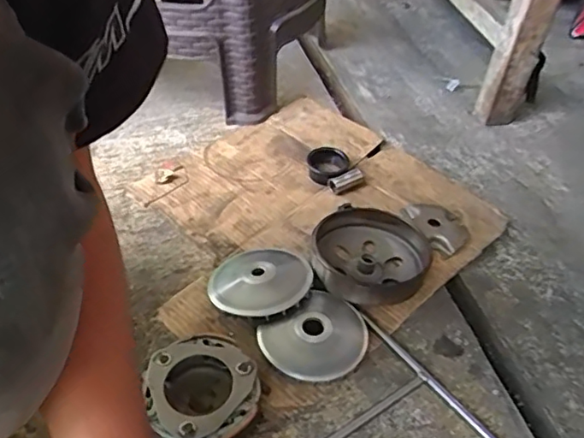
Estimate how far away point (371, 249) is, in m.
0.608
